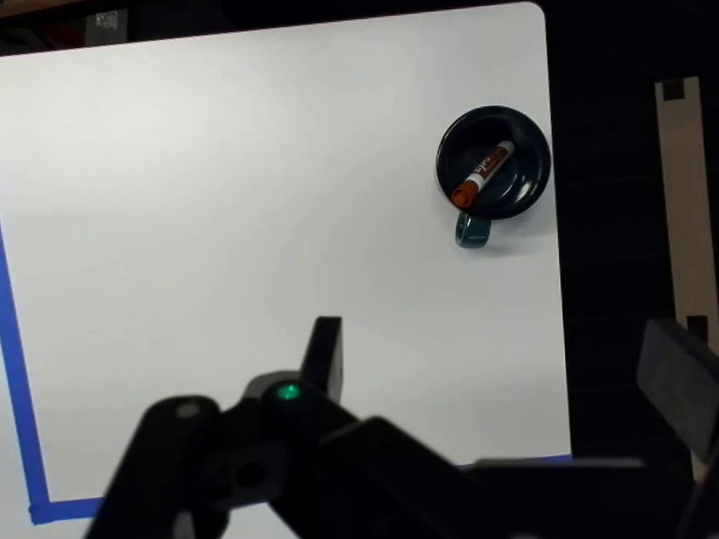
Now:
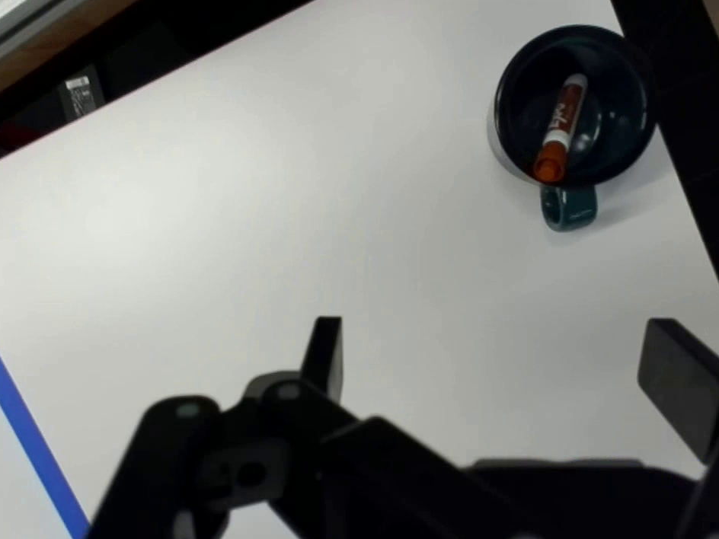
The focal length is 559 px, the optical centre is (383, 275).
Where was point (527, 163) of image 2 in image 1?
[449, 189]
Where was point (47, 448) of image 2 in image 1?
[11, 291]
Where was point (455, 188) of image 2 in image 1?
[399, 193]
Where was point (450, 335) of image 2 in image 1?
[362, 301]
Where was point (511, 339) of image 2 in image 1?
[405, 318]
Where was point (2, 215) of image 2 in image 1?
[39, 94]
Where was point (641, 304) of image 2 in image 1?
[511, 323]
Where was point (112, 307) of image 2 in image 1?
[105, 196]
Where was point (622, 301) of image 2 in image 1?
[493, 314]
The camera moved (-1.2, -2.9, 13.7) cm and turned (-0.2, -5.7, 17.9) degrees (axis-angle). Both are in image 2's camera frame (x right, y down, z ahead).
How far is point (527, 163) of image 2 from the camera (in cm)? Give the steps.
Match in image 1: (449, 189)
Lens distortion: small
Without the rotation = (449, 189) rotated by (0.2, 5.7, -17.9) degrees = (475, 161)
Shift in x = 475 − 527 = -52 px
Pixels from centre = 475 − 383 = 92 px
Depth = (focal length × move right − pixels from centre × move ahead) / shift = (559 × (-1.2) − 92 × 13.7) / (-52) = (-670.8 − 1260.4) / (-52) = -1931.2 / (-52) = 37.1 cm
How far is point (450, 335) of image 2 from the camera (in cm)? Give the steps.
Match in image 1: (362, 301)
Lens distortion: small
Without the rotation = (362, 301) rotated by (0.2, 5.7, -17.9) degrees = (425, 296)
Shift in y = 296 − 335 = -39 px
Pixels from centre = 296 − 275 = 21 px
Depth = (focal length × move down − pixels from centre × move ahead) / shift = (559 × (-2.9) − 21 × 13.7) / (-39) = (-1621.1 − 287.7) / (-39) = -1908.8 / (-39) = 48.9 cm
